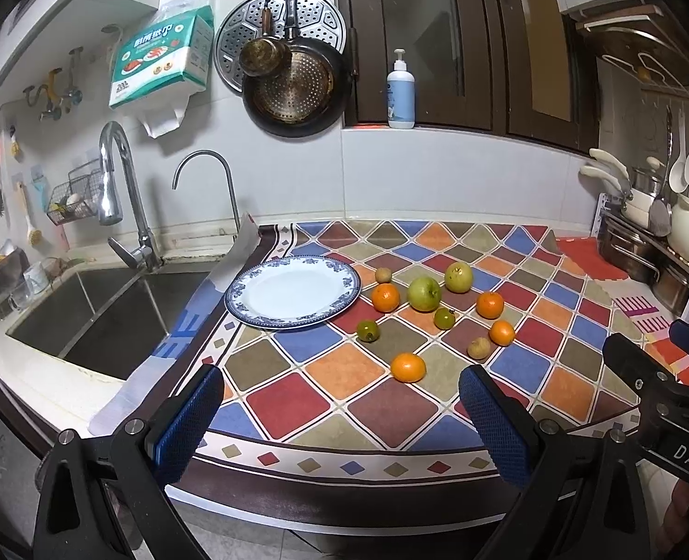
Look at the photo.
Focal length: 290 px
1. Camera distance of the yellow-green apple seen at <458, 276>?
417 mm.
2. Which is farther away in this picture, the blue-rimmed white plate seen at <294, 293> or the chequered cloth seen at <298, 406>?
The blue-rimmed white plate.
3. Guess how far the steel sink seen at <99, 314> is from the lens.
451 mm.
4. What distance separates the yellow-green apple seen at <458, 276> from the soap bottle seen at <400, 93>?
399 mm.
